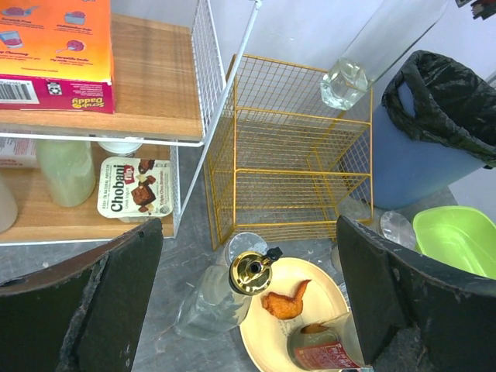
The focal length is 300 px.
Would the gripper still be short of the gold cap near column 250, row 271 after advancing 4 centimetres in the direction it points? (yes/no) No
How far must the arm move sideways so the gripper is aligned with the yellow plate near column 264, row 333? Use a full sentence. The left/right displacement of the yellow plate near column 264, row 333 relative to the tool tip is 2.1 centimetres to the right.
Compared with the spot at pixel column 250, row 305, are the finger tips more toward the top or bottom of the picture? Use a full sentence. The finger tips are nearer the top of the picture than the spot at pixel column 250, row 305.
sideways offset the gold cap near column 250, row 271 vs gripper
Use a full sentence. To line the gripper up with the gold cap near column 250, row 271, it needs to move 0.1 centimetres to the right.
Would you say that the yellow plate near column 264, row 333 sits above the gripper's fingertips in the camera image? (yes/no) No.
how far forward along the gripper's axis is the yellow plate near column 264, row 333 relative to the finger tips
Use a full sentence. For the fingertips to be even with the yellow plate near column 264, row 333, the arm must advance 4.9 centimetres.
